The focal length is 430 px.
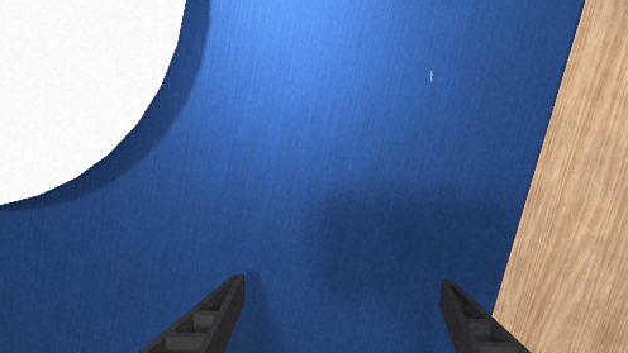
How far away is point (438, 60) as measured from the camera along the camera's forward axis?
0.138m

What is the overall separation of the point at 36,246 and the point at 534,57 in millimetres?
182

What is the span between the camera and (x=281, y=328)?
0.529ft

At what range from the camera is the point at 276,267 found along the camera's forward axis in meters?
0.156

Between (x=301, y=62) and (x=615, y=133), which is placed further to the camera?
(x=615, y=133)

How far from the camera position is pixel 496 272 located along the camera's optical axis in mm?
152

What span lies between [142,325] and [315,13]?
0.414 feet

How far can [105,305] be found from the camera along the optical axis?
0.163 m

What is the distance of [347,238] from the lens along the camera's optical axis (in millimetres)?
153

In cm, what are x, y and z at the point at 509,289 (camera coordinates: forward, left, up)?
(91.4, -42.1, -24.2)

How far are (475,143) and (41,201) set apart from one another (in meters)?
0.149

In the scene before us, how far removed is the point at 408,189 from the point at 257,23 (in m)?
0.074

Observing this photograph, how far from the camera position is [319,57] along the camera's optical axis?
0.140 m

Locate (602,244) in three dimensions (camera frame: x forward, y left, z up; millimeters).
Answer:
(882, -608, -144)

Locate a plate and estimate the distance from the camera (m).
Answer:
(51, 61), 0.142 m

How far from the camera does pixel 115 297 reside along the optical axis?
0.162m
